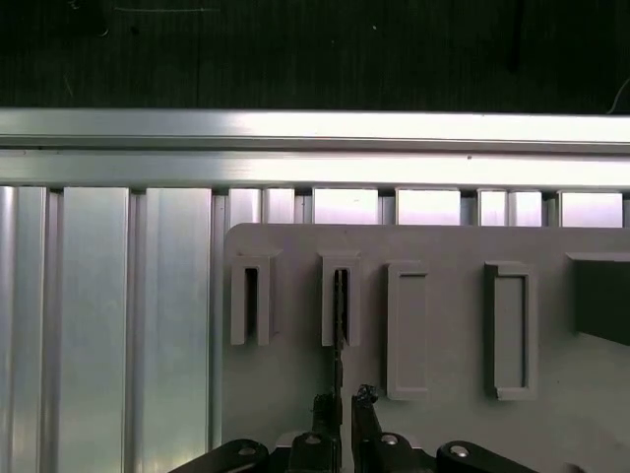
Query: Can you estimate how far the grey holder block near (443, 247) is from point (65, 32)?
[1] 2590 millimeters
[2] 5513 millimeters
[3] 11734 millimeters
[4] 1217 millimeters
Result: 4
Query: How far back from the lens is point (449, 444)?
[1] 62 millimeters
[2] 106 millimeters
[3] 182 millimeters
Result: 2
Query: Find the depth of the grey holder block near (443, 247).
[1] 179 millimeters
[2] 59 millimeters
[3] 103 millimeters
Result: 1
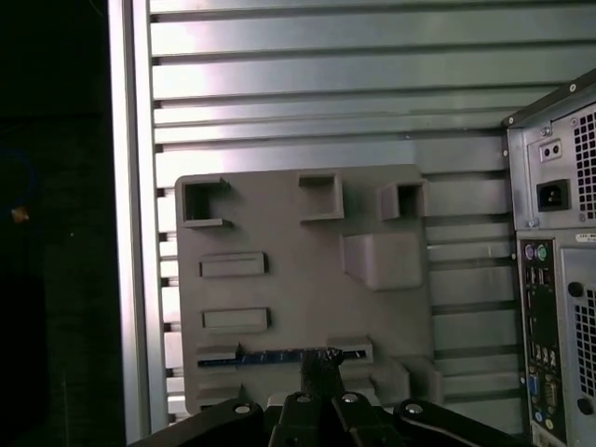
Query: Can you estimate how far point (213, 246) is from point (142, 361)?
[1] 249 millimeters
[2] 122 millimeters
Result: 2
Query: How far back from the lens is the grey holder block near (307, 280)?
[1] 320 millimeters
[2] 677 millimeters
[3] 466 millimeters
Result: 1
Query: Find the depth of point (550, 79).
[1] 339 millimeters
[2] 2663 millimeters
[3] 1339 millimeters
[4] 673 millimeters
Result: 1
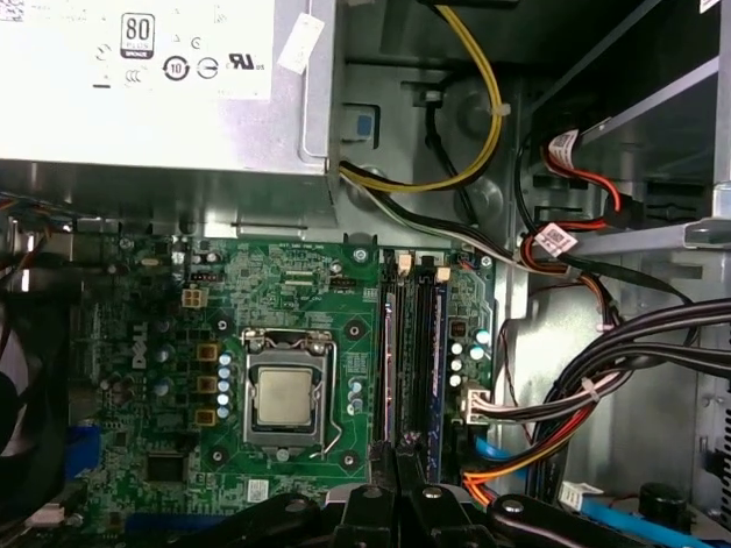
Query: Can you estimate how far the green motherboard near (169, 344) is from the grey metal power supply box near (147, 111)?
[1] 171 millimeters
[2] 301 millimeters
Result: 1
Query: How far back from the lens is the green motherboard near (169, 344)?
[1] 1083 millimeters
[2] 673 millimeters
[3] 260 millimeters
[4] 418 millimeters
Result: 3
Query: Find the depth of the grey metal power supply box near (147, 111).
[1] 121 millimeters
[2] 241 millimeters
Result: 1
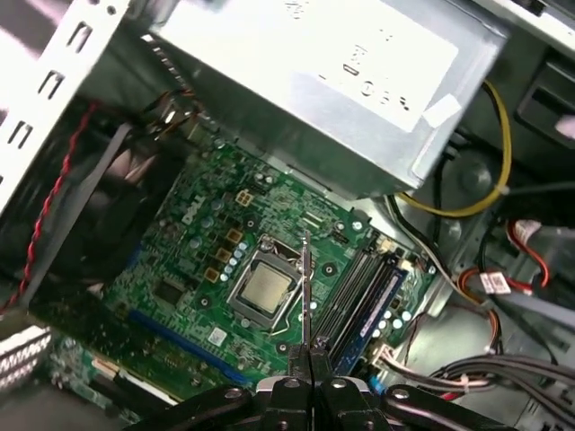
Query: Can you estimate how far point (349, 278) is from the blue label near (385, 294)?
[1] 17 millimeters
[2] 31 millimeters
[3] 9 millimeters
Result: 2
Query: How far back from the lens is the blue label near (385, 294)?
[1] 450 millimeters
[2] 278 millimeters
[3] 172 millimeters
[4] 106 millimeters
Result: 2
Query: Find the depth of the processor socket near (266, 289).
[1] 181 millimeters
[2] 289 millimeters
Result: 2
